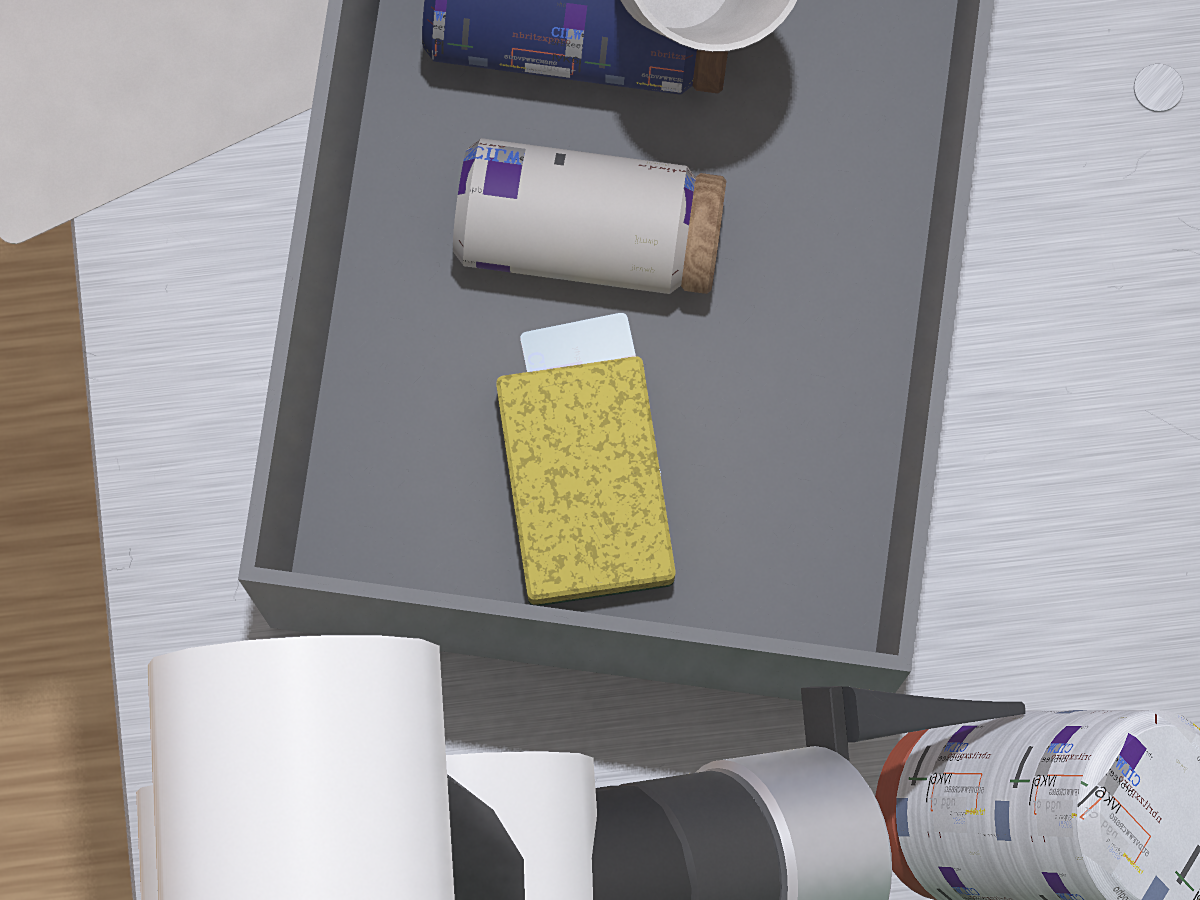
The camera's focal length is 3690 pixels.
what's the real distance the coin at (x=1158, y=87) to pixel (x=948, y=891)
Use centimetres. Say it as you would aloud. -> Fifty-five centimetres
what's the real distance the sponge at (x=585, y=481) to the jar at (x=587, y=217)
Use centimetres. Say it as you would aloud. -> Thirteen centimetres
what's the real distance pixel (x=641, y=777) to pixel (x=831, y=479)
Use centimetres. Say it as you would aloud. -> Seventeen centimetres
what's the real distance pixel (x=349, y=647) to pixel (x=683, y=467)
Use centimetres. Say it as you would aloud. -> Sixty-seven centimetres
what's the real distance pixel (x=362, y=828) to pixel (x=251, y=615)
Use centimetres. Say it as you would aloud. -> Sixty-seven centimetres
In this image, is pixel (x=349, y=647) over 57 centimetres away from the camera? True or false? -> True
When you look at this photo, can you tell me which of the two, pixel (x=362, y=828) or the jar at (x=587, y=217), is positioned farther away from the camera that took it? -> The jar at (x=587, y=217)
